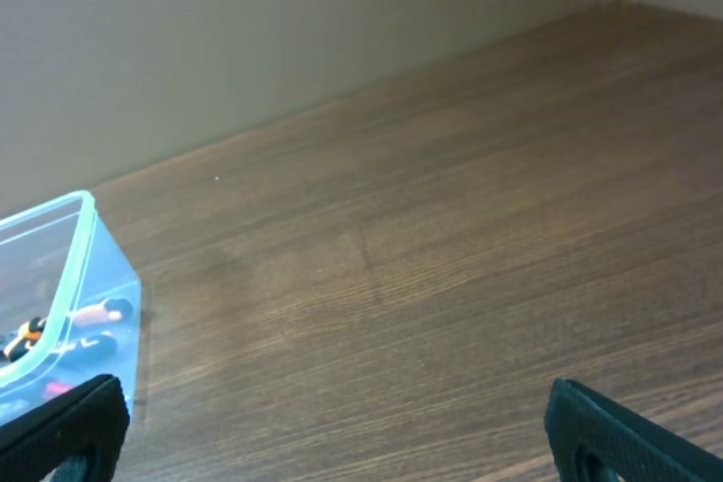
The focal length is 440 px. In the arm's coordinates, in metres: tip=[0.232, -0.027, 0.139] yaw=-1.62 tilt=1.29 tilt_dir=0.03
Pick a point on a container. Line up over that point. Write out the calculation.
Container: at (39, 265)
Spot straight below the gripper: below the image
Error right in the image: about -0.289 m
Error up in the image: about 0.209 m
Image right, in the arm's axes = (cos(yaw), sin(yaw)) = (cos(-1.62), sin(-1.62)) = (-0.049, -0.999)
Image up, in the arm's axes = (-sin(yaw), cos(yaw)) = (0.999, -0.049)
Move = error right * image right + error up * image up = -0.289 * (-0.049, -0.999) + 0.209 * (0.999, -0.049) = (0.223, 0.278) m
Goal = tip + move = (0.232, -0.027) + (0.223, 0.278) = (0.455, 0.251) m
Distance to move = sqrt(0.223^2 + 0.278^2) = 0.356 m
Lined up to begin with (within 0.02 m)? 0.356 >= 0.02, so no
